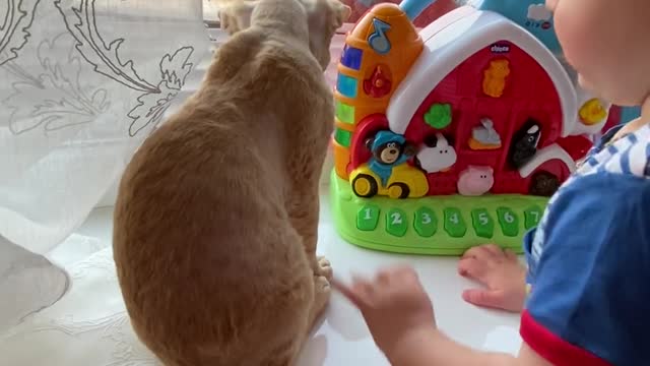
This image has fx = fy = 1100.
Input: How far does the black animal figure seen at (524, 143) lie from the point of view of this shot? Give it in metres.
Output: 1.35
Input: So how far is the toy animal figure seen at (388, 154) from the black animal figure seen at (524, 143)? Give it in metres.
Output: 0.17
Input: I'm checking: the green toy base seen at (432, 221) further than 0.78 m from the camera?
Output: yes
